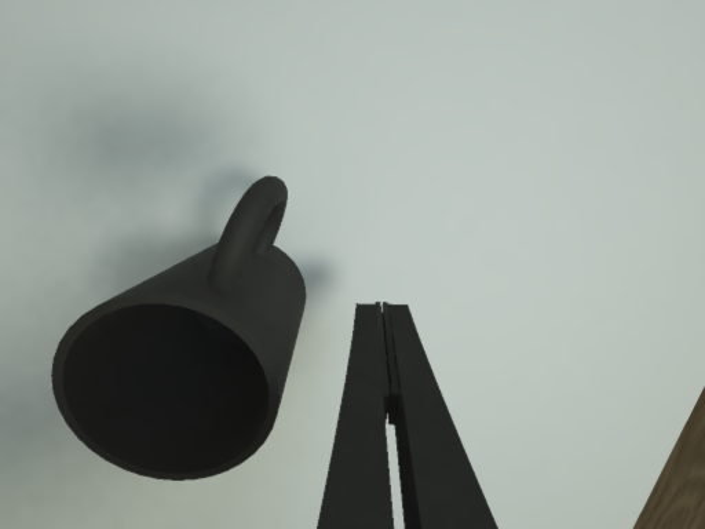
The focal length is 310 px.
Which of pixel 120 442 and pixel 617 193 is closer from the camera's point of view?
pixel 120 442

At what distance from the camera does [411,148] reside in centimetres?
15.5

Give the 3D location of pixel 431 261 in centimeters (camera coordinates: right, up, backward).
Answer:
(4.4, 0.2, -17.2)

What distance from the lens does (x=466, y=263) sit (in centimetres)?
17.3

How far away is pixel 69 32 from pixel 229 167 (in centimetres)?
8.5

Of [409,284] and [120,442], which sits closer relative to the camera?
[120,442]

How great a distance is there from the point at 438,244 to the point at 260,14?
138 mm

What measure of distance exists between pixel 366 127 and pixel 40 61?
15.0 centimetres

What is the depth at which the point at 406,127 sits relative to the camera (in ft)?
0.500

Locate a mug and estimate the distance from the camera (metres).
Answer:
(186, 361), 0.144 metres

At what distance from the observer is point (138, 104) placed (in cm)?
14.4

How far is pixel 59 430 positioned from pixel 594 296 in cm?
33.6

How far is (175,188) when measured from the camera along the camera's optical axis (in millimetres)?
155

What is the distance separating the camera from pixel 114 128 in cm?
14.6

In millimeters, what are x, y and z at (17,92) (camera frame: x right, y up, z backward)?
(-154, 79, -141)

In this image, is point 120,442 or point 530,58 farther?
point 530,58

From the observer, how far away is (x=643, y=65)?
150 millimetres

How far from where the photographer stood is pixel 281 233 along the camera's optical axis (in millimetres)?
164
